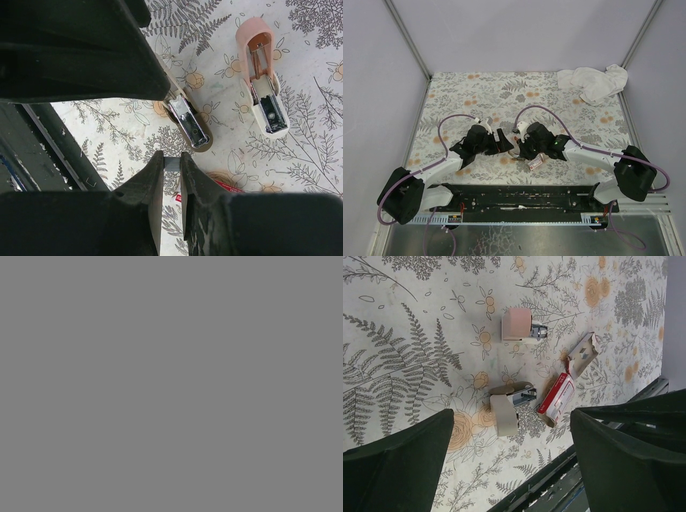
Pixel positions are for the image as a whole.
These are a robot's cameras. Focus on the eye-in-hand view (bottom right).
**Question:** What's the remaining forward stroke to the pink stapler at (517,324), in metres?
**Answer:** Roughly 0.051 metres ahead of the tips.

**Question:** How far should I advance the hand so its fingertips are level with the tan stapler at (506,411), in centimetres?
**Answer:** Something like 0.8 centimetres.

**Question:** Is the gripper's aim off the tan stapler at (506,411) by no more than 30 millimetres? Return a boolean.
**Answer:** true

